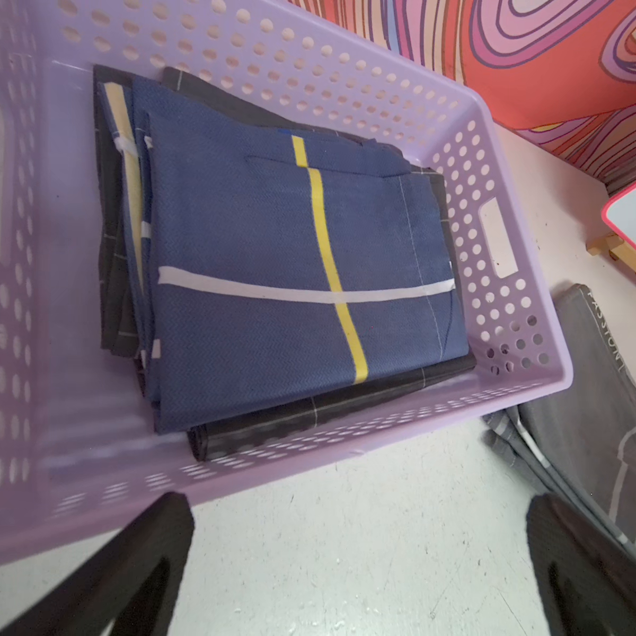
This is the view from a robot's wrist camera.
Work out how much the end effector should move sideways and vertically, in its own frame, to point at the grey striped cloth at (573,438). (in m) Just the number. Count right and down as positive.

(+0.220, +0.181)

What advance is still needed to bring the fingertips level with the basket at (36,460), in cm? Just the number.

5.1

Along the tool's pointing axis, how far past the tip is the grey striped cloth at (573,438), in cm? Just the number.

20.5

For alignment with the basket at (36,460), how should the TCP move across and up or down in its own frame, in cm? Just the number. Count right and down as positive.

(-14.2, +3.8)

